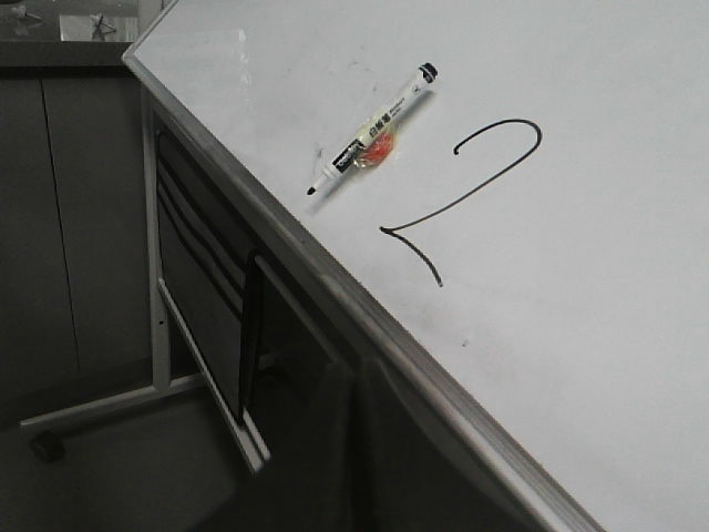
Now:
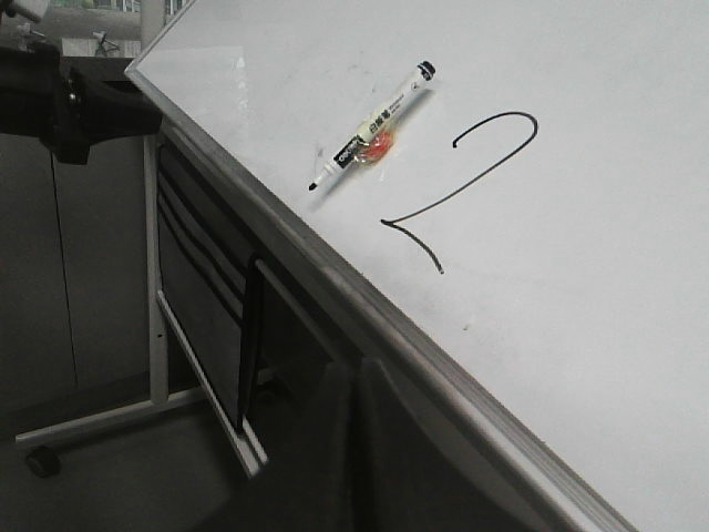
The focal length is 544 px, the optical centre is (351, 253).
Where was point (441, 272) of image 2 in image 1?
[440, 284]
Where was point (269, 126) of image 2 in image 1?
[268, 123]
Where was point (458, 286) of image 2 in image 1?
[457, 300]
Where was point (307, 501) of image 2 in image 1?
on the gripper
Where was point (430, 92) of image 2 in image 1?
[432, 94]
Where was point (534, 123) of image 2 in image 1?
[538, 132]
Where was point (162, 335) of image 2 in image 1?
[163, 322]
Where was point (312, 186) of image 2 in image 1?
[311, 191]
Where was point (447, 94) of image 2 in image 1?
[448, 97]
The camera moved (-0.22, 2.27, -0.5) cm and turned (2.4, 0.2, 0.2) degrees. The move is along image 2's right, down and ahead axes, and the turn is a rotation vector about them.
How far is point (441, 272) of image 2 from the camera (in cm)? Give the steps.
Match in image 1: (440, 284)
Lens distortion: small
Without the rotation = (440, 284) rotated by (-2.4, -0.2, -0.2) degrees = (438, 307)
Parallax in y = 307 − 272 = 35 px
Pixels from centre = 307 − 253 = 54 px
Depth = (focal length × move down − pixels from centre × move ahead) ÷ parallax = (544 × 2.27 − 54 × (-0.5)) ÷ 35 = (1234.88 − (-27)) ÷ 35 = 1261.88 ÷ 35 = 36.1 cm
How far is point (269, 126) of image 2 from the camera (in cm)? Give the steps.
Match in image 1: (268, 123)
Lens distortion: small
Without the rotation = (268, 123) rotated by (-2.4, -0.2, -0.2) degrees = (266, 147)
Parallax in y = 147 − 126 = 21 px
Pixels from centre = 147 − 253 = -106 px
Depth = (focal length × move down − pixels from centre × move ahead) ÷ parallax = (544 × 2.27 − (-106) × (-0.5)) ÷ 21 = (1234.88 − 53) ÷ 21 = 1181.88 ÷ 21 = 56.3 cm
